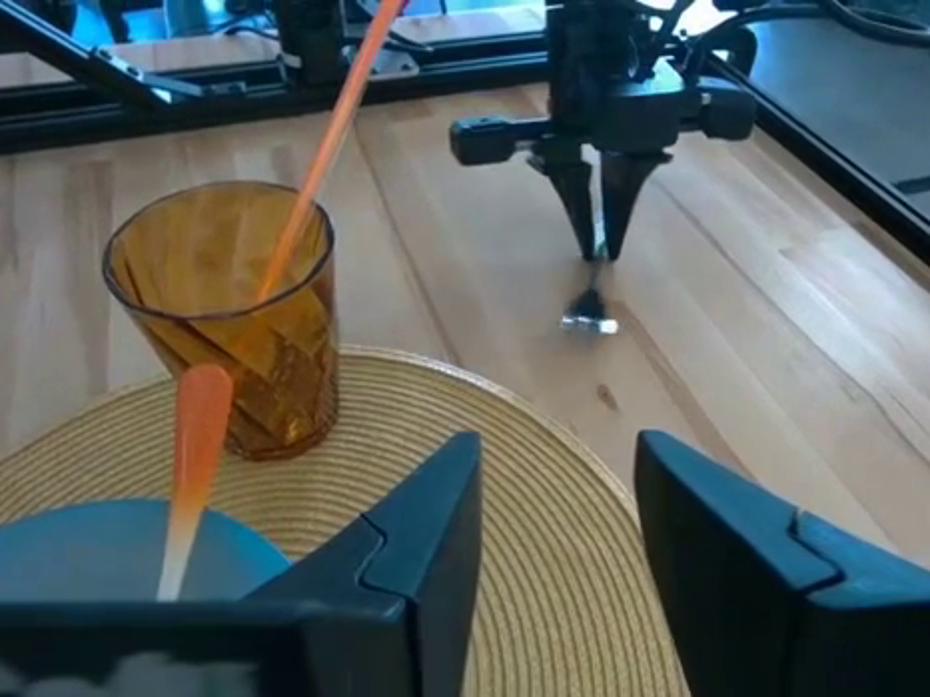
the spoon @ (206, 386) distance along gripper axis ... 10.6 centimeters
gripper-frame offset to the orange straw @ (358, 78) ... Left 7.2 centimeters / up 6.8 centimeters / forward 19.2 centimeters
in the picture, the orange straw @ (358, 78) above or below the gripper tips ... Above
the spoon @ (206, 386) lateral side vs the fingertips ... Left
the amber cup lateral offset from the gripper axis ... Left 15.2 centimeters
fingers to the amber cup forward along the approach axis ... 18.9 centimeters
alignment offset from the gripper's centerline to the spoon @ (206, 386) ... Left 11.3 centimeters / down 3.1 centimeters
